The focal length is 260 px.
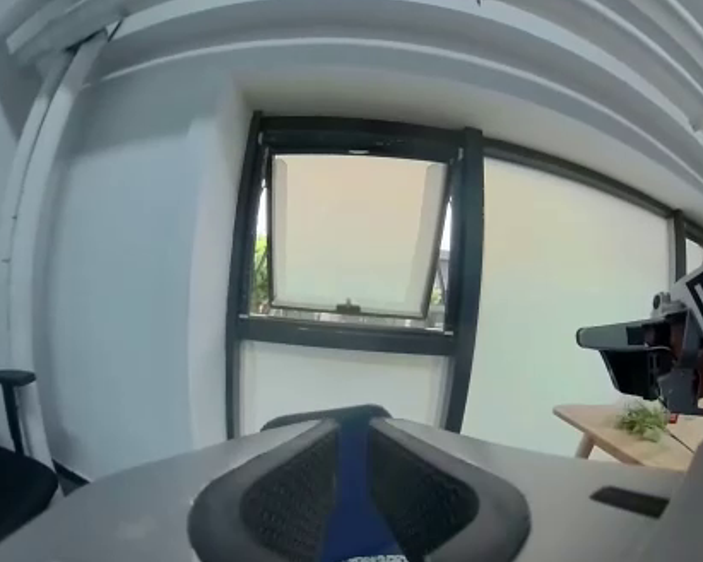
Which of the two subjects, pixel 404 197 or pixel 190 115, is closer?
pixel 190 115

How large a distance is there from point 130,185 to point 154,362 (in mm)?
542

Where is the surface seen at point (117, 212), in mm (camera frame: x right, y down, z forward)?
(-711, -218, 611)

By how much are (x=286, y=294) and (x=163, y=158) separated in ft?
2.322

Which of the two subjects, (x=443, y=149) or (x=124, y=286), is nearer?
(x=124, y=286)

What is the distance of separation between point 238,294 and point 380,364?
588 mm

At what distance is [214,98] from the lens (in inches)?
24.82

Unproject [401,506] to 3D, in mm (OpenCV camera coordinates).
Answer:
(20, 86, 78)

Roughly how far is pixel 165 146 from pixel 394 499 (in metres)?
0.933

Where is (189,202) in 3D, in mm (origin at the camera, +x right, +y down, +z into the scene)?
(-445, -221, 626)

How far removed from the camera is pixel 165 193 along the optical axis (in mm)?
622

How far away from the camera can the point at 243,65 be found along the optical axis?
634 millimetres

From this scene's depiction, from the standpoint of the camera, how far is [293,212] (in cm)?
106.6

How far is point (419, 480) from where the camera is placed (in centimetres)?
7.0

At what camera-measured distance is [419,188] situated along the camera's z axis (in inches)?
41.92

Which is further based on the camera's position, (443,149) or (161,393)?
(443,149)

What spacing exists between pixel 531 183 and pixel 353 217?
815 millimetres

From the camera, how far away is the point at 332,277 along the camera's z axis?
1113 millimetres

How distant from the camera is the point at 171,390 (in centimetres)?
61.4

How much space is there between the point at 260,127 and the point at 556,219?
4.368ft

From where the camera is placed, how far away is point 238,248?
2.876 ft
